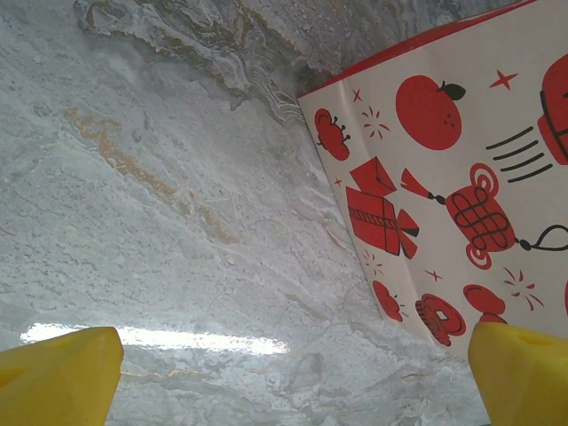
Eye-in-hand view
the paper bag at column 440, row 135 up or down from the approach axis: Up.
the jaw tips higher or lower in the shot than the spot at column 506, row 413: Higher.
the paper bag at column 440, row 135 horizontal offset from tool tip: 7.1 cm right.
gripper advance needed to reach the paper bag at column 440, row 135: 9.9 cm.
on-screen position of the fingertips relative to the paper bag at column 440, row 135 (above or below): Below.
